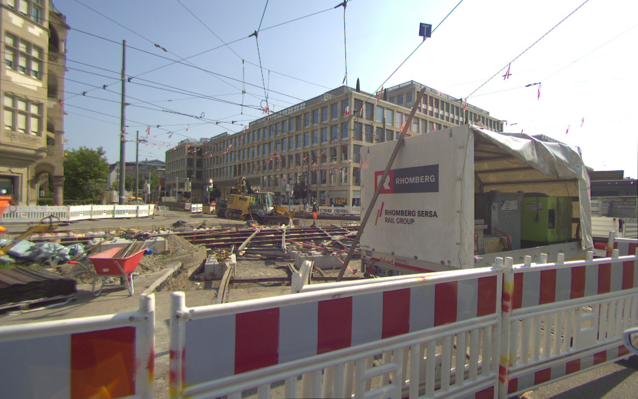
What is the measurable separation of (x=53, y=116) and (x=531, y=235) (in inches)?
1317

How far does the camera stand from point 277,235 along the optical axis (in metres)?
15.2

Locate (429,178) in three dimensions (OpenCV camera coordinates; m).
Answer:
(1.42, -0.29, 4.31)

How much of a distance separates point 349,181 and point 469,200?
49.5 m

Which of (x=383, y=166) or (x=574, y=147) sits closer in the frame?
(x=383, y=166)

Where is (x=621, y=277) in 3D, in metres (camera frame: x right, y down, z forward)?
(2.80, 0.67, 3.05)

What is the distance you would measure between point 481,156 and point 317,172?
54374 millimetres

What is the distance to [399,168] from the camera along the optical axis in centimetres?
474

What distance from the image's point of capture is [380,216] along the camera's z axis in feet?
16.9

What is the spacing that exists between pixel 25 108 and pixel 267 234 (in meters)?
18.9

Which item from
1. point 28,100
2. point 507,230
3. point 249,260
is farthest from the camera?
point 28,100

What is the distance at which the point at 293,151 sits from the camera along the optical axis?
220ft

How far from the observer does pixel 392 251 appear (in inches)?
196

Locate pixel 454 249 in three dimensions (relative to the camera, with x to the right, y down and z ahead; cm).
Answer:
(164, 57, 402)

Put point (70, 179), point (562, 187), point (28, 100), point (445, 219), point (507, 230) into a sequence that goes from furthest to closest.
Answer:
point (70, 179) > point (28, 100) > point (562, 187) > point (507, 230) > point (445, 219)

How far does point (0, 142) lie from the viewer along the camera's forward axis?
19.8 m

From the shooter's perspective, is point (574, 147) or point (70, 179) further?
point (70, 179)

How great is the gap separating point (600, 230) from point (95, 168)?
2355 inches

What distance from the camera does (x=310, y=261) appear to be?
1011 cm

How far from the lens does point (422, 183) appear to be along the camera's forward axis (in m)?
4.48

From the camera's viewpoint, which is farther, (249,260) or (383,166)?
(249,260)

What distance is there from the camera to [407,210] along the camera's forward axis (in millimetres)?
4707

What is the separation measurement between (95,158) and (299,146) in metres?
34.3
